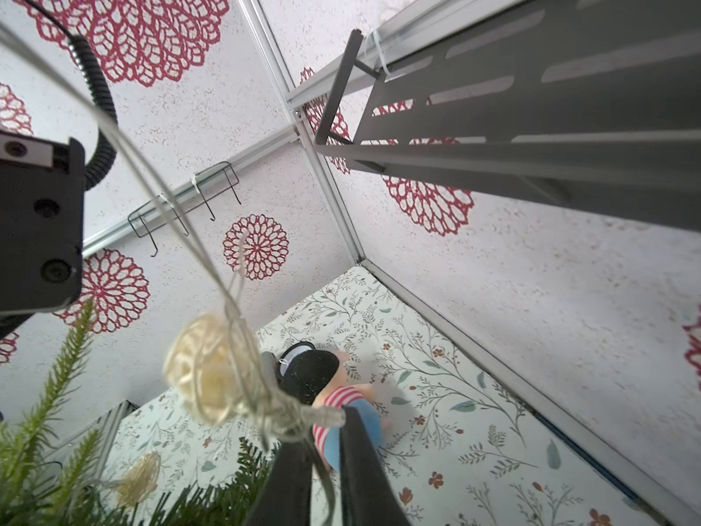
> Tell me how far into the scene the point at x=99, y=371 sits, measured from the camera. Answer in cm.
71 centimeters
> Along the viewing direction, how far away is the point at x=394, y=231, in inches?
23 inches
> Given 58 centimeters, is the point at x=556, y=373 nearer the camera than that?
yep
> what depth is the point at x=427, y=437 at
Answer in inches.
16 inches
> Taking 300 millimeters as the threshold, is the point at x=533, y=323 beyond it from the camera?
yep
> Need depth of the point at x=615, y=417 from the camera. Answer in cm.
34 centimeters
